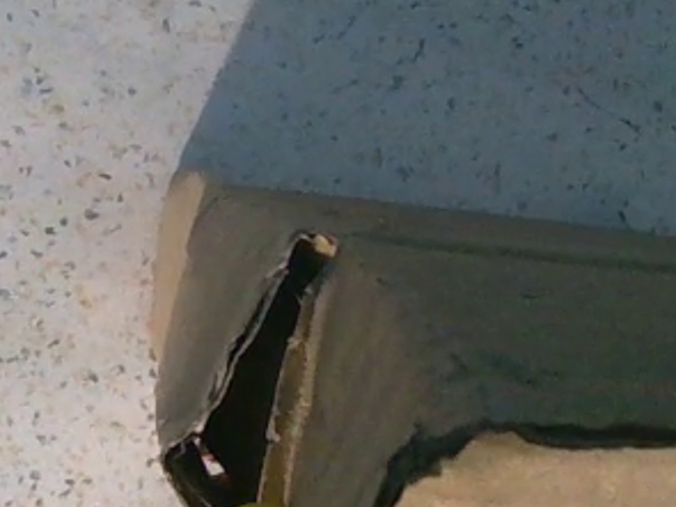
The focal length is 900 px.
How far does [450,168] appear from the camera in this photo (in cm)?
27.9

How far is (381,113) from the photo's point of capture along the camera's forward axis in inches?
10.67

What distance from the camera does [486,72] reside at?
0.917ft

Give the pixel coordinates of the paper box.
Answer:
[642,372]

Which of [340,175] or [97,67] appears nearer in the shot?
[97,67]

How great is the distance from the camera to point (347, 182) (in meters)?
0.27

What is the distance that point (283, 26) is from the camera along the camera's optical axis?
260 millimetres

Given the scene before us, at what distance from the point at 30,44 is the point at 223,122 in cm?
5.8

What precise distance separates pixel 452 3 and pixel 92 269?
0.441 ft

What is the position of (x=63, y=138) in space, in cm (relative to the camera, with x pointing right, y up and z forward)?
(-7.7, 3.2, 24.4)

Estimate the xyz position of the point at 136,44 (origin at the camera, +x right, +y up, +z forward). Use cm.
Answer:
(-5.7, 5.9, 24.8)

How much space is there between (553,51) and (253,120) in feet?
0.33

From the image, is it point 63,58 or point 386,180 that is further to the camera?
point 386,180

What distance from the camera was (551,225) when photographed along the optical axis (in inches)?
10.88

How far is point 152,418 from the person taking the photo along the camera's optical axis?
0.26 metres

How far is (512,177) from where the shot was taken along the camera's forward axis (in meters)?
0.28
